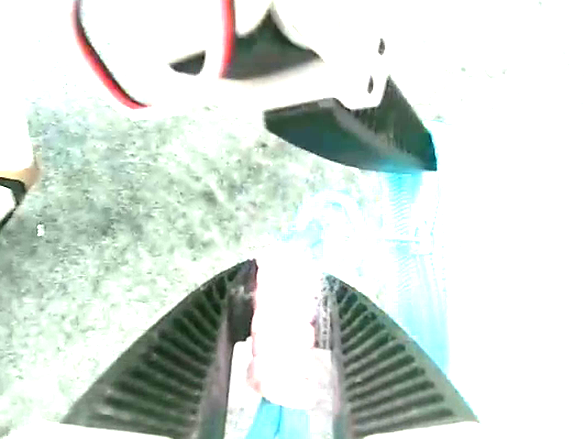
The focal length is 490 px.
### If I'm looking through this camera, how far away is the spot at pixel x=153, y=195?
It's about 22.9 cm away.

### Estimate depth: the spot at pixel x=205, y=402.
Estimated at 8.9 cm.

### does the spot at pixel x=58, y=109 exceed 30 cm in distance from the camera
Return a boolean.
false

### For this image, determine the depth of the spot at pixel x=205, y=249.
Somewhere near 23.0 cm.

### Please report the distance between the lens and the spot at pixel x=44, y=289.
I'd say 21.9 cm.

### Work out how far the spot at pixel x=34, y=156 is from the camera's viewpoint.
About 22.3 cm.

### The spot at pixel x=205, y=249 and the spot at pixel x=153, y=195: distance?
Roughly 3.4 cm.

